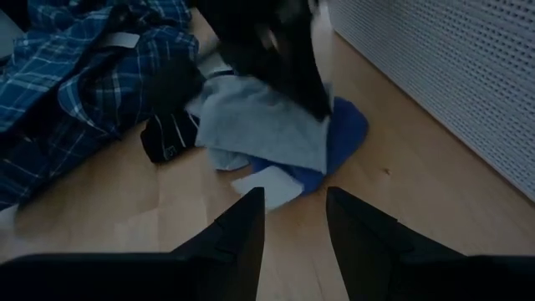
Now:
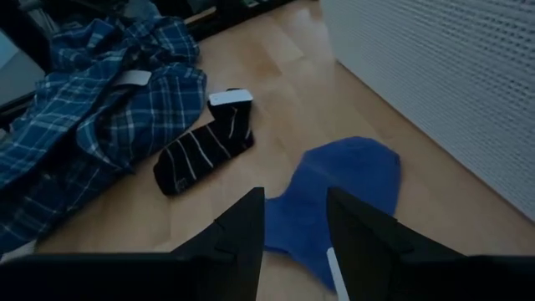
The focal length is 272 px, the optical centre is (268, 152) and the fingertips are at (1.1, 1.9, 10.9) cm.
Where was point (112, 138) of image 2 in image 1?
[97, 102]
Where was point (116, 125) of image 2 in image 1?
[102, 89]
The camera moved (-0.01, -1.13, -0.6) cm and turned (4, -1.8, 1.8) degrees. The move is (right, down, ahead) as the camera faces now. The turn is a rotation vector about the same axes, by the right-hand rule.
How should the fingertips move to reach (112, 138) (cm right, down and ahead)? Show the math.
Match in image 1: (97, 102)
Lens distortion: small
Corrected for the turn = (97, 102) rotated by (-4, 1.8, -1.8) degrees = (109, 127)
Parallax in y = 127 − 138 = -11 px
Pixels from centre = 127 − 152 = -25 px
Depth = (focal length × move down − pixels from centre × move ahead) ÷ parallax = (272 × (-1.13) − (-25) × (-0.6)) ÷ (-11) = (-307.36 − 15) ÷ (-11) = -322.36 ÷ (-11) = 29.3 cm
Right of the camera ≈ -17.0 cm
Down from the camera ≈ -1.5 cm
Offset = (right, down, depth) − fingertips = (-17.0, -1.5, 29.3) − (1.1, 1.9, 10.9) = (-18.1, -3.4, 18.4) cm
Between the fingers? no
